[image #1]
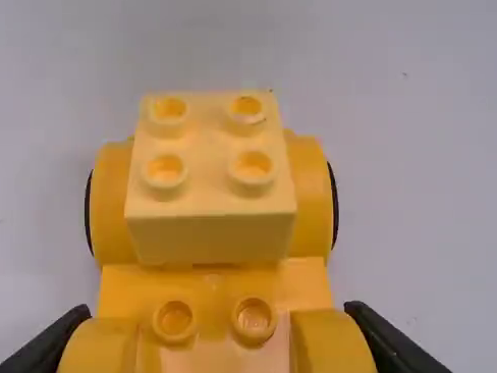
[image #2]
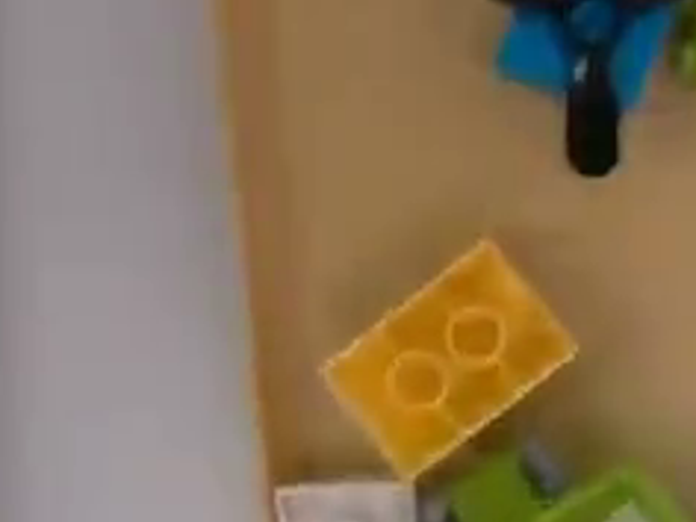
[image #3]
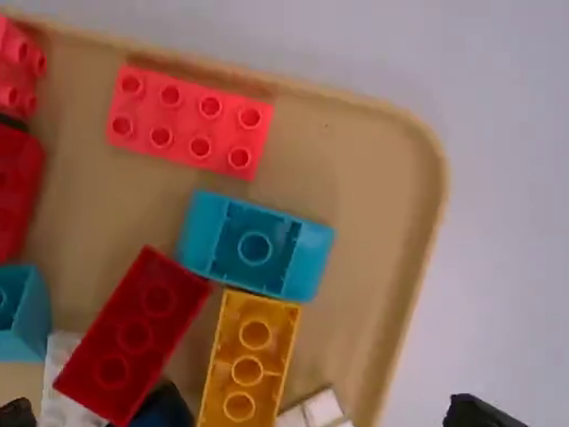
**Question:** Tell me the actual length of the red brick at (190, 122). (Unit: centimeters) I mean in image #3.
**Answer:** 6.5 centimetres or so.

